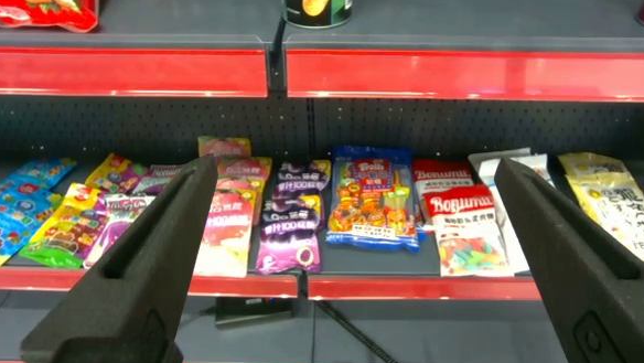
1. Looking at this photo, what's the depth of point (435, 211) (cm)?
62.9 centimeters
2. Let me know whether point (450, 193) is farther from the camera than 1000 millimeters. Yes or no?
no
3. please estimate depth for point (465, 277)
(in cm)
58.1 centimeters
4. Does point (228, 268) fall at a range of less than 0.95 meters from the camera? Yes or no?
yes
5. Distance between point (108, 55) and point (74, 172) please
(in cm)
57.1 centimeters
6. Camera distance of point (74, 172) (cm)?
76.2 centimeters
